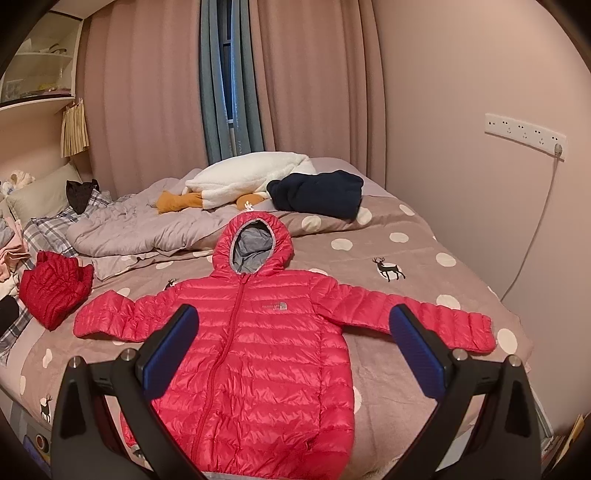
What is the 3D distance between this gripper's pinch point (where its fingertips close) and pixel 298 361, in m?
0.287

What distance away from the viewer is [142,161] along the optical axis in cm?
123.6

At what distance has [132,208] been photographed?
1010mm

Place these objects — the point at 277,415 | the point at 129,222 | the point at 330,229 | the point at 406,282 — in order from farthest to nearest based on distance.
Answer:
the point at 129,222
the point at 330,229
the point at 406,282
the point at 277,415

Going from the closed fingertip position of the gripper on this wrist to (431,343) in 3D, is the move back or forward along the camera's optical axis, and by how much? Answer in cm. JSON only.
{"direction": "back", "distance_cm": 5.2}

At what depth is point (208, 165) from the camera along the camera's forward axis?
1.345 m

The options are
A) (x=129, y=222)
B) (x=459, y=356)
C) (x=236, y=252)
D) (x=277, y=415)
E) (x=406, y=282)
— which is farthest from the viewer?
(x=129, y=222)

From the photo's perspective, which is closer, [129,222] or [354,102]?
[129,222]

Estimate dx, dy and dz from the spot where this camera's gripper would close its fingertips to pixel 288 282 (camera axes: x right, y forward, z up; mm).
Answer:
(-23, 420, -64)

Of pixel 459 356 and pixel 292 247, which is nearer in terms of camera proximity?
pixel 459 356

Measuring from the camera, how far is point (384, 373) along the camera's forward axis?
0.321 metres

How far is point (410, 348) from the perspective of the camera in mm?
89

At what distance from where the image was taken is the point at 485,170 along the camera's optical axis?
0.703 meters

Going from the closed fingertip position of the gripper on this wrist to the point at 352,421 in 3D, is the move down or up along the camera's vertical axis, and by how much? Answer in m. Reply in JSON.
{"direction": "down", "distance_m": 0.217}

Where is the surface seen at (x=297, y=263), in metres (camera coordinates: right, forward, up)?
(-0.001, 0.621, -0.061)

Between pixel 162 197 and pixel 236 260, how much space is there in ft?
1.939

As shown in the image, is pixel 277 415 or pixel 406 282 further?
pixel 406 282

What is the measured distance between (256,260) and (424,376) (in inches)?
23.26

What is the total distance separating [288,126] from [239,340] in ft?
4.191

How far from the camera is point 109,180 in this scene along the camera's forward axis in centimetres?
120.5

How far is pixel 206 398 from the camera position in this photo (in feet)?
0.895

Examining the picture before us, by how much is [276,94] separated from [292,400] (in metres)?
1.458

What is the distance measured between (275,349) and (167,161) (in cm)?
144.3

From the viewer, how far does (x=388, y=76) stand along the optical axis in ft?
3.780

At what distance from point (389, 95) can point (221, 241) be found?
4.699ft

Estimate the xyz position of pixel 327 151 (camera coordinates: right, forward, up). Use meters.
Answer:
(0.198, 1.411, 0.600)

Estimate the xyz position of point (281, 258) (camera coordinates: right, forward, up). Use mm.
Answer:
(-44, 612, -46)
